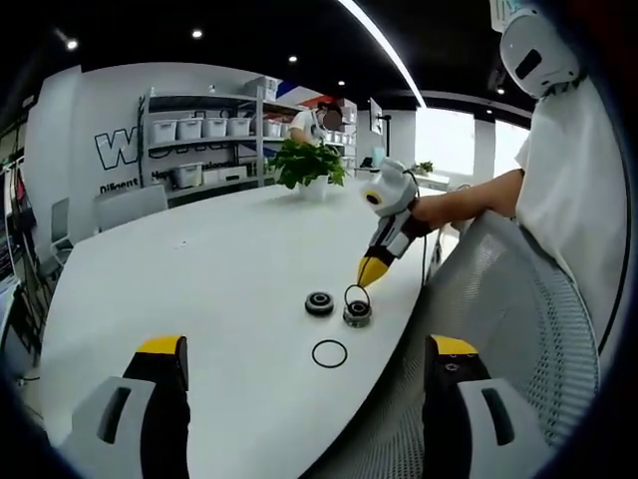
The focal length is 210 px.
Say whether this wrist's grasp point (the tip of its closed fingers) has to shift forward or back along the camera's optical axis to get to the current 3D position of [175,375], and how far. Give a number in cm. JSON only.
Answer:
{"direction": "back", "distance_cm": 5.3}

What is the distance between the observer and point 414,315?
31.4 cm

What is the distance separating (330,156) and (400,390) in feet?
3.09

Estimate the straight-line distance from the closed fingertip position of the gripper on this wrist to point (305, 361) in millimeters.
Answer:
138

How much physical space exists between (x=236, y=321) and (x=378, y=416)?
0.753 feet

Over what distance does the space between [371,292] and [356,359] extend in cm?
14.7

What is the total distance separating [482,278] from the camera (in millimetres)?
208

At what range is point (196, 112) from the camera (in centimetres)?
209.5

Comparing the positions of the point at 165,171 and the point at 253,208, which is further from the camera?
the point at 165,171

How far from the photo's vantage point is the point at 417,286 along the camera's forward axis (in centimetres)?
36.3

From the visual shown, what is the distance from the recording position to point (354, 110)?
437.4 centimetres

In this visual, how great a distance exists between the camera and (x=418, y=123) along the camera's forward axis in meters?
4.52

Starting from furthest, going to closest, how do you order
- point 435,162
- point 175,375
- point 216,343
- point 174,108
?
point 435,162 → point 174,108 → point 216,343 → point 175,375

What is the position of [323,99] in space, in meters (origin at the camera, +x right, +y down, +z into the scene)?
(0.195, -3.242, 3.978)

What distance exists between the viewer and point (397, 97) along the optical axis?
14.457ft

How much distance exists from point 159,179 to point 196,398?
2.75 meters

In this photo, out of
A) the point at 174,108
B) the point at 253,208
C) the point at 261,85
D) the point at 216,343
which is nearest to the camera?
the point at 216,343

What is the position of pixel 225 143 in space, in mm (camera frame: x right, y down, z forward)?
(-1198, -1342, 2440)

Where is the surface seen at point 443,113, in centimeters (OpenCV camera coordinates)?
(338.2, -342.1, 403.1)

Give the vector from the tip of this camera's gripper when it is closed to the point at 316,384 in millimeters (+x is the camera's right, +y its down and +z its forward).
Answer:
(-2, 97, 79)

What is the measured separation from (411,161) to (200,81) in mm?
5147

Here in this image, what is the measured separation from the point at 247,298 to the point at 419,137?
19.551 ft

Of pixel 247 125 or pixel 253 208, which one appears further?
pixel 247 125

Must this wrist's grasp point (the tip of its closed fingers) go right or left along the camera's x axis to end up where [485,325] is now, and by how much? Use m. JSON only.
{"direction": "right", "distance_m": 0.175}

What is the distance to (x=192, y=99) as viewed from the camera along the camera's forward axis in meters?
1.69

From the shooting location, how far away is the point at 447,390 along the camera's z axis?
0.06 metres

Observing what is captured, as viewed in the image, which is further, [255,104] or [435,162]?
[435,162]
